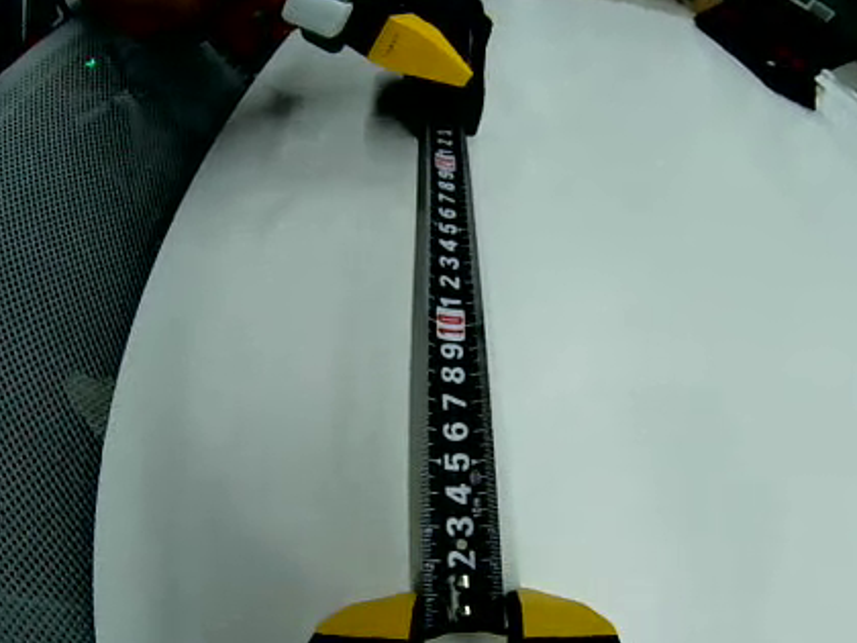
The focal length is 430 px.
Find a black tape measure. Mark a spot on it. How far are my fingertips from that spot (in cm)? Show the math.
Where the fingertips would meet: pixel (477, 575), depth ≈ 12.5 cm
Black tape measure: pixel (458, 537), depth ≈ 11.4 cm
Ahead = object depth - fingertip depth = 11.4 - 12.5 = -1.1 cm
Right of the fingertips ≈ -0.6 cm
Down from the fingertips ≈ -1.8 cm
Straight-line distance = √(ahead² + right² + down²) = √((-1.1)² + (-0.6)² + (-1.8)²) = 2.2 cm
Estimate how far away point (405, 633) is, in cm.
7.9
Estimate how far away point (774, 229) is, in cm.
19.3
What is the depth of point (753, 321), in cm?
16.8
